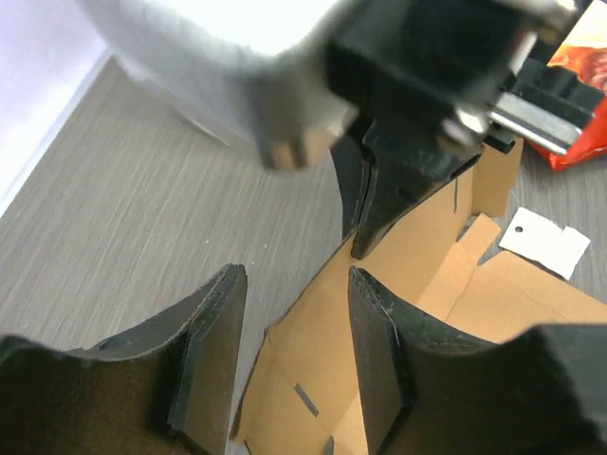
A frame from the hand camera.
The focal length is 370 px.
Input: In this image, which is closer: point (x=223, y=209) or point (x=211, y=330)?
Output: point (x=211, y=330)
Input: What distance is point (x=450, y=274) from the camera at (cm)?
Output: 34.3
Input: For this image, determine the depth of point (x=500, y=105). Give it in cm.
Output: 8.7
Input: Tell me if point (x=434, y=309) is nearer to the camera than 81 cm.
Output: yep
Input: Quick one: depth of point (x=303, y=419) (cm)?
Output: 22.6
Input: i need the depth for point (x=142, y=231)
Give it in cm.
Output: 40.4
